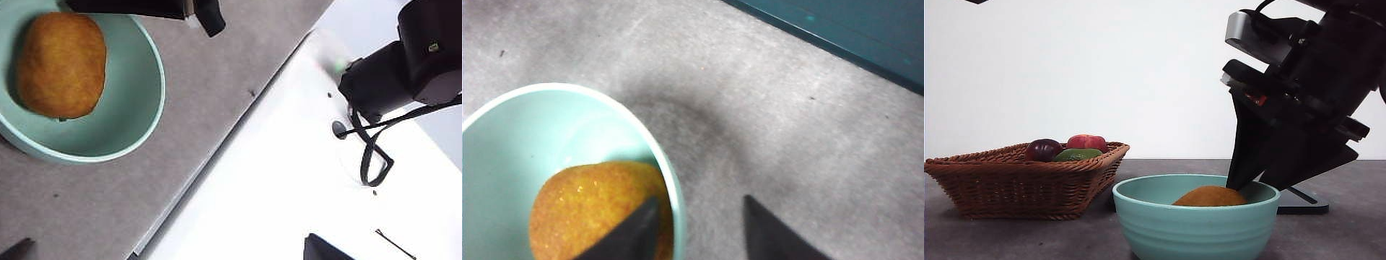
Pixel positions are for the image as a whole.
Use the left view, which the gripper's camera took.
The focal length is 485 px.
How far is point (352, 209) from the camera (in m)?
0.46
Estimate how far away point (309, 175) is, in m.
0.44
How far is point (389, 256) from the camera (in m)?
0.46
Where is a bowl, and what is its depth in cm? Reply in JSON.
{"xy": [132, 106], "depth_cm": 33.3}
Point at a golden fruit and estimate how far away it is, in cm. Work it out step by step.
Location: (61, 65)
Edge pixels: (55, 117), (67, 12)
Size in pixels = √((67 - 55)² + (117 - 12)²) = 106 px
True size ≈ 6.7 cm
Distance = focal length · true size / size in pixels = 485 · 6.7 / 106 = 30.7 cm
